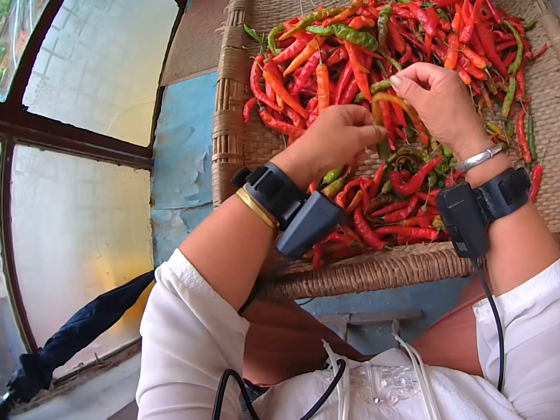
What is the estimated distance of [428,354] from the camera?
0.310 meters

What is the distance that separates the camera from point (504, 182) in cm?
16.1

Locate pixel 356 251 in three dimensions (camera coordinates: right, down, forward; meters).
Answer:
(0.106, 0.059, 0.352)

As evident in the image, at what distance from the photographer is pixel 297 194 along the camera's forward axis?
25.1 cm

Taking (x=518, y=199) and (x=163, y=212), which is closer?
(x=518, y=199)

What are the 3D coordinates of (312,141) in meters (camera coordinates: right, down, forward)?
(0.030, -0.065, 0.241)

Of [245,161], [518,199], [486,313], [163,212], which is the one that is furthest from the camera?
[163,212]

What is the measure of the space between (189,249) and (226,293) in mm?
56

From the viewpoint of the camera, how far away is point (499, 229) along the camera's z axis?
0.568ft

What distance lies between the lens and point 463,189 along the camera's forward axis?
181 mm

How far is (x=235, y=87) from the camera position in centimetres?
33.9

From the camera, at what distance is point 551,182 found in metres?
0.238

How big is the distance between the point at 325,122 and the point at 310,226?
103 millimetres

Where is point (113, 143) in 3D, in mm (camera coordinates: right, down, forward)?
(-559, -194, 709)

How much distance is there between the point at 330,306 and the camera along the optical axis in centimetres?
69.1

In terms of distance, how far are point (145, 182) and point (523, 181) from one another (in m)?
1.002

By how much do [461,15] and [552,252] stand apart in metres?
0.357

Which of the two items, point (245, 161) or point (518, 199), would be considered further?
point (245, 161)

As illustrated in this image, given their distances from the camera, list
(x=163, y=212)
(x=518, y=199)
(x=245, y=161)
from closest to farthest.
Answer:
(x=518, y=199) < (x=245, y=161) < (x=163, y=212)

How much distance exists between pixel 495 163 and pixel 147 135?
1020 millimetres

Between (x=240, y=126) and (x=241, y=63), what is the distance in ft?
0.352

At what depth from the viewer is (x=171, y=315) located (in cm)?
21.0
